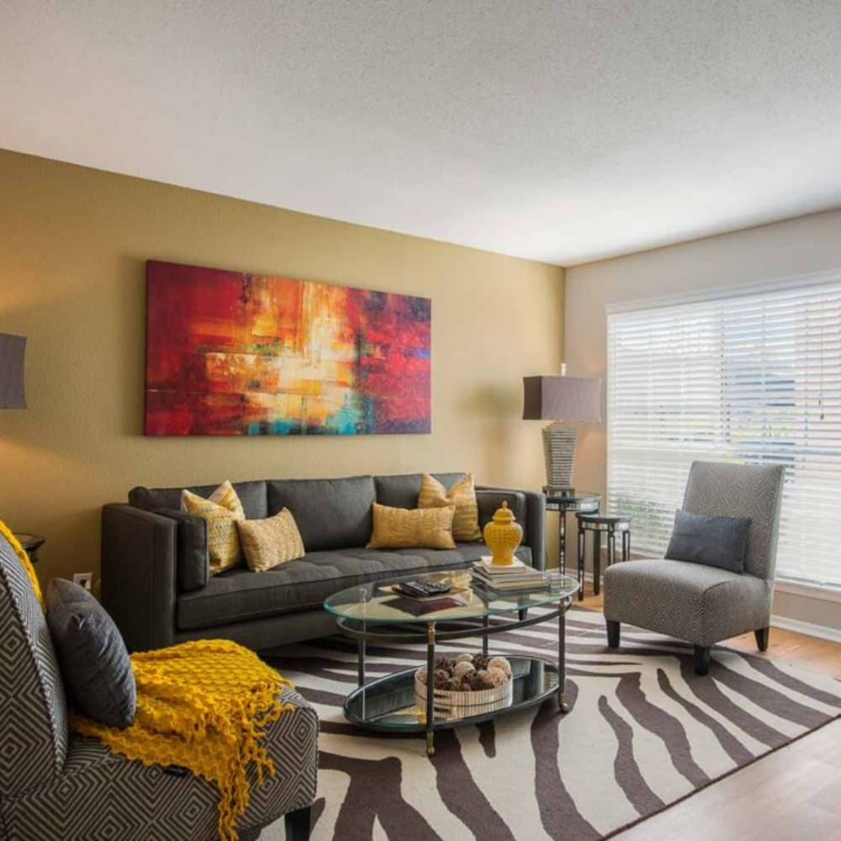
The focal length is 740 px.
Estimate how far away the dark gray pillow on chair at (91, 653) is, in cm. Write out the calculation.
Endpoints: (70, 581), (109, 727)
Actual span: about 36.3 cm
Span in pixels = sqrt((109 - 70)^2 + (727 - 581)^2) = 151 px
Distance from the camera = focal length * actual span / span in pixels = 740 * 36.3 / 151 = 177.9 cm
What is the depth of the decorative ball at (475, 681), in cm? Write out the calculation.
Endpoints: (462, 681), (490, 681)
Actual span: about 10.8 cm
Span in pixels = 490 - 462 = 28 px
Distance from the camera = focal length * actual span / span in pixels = 740 * 10.8 / 28 = 285.4 cm
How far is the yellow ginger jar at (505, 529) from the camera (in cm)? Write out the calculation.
Endpoints: (496, 509), (513, 565)
Actual span: about 25.0 cm
Span in pixels = sqrt((513 - 496)^2 + (565 - 509)^2) = 59 px
Distance from the camera = focal length * actual span / span in pixels = 740 * 25.0 / 59 = 313.6 cm
